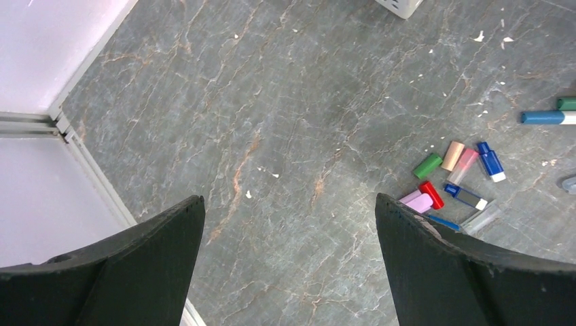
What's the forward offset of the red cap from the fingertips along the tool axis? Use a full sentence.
Depth-wise, along the approach, the red cap lies in front of the fingers by 9.7 cm.
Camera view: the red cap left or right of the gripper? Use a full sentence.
Aligning the TCP with the red cap requires a shift to the right.
